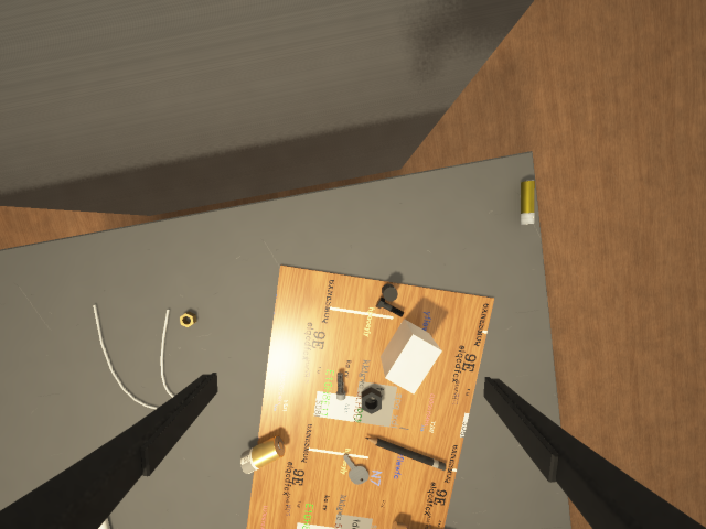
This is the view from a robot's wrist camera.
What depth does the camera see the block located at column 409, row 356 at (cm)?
~31.7 cm
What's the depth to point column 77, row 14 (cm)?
~23.4 cm
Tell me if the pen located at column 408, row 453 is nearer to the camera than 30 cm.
Nope
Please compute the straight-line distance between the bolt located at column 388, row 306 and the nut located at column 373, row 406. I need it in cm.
~13.3 cm
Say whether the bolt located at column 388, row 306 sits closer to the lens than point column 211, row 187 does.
Yep
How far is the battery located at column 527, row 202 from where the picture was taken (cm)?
~34.1 cm
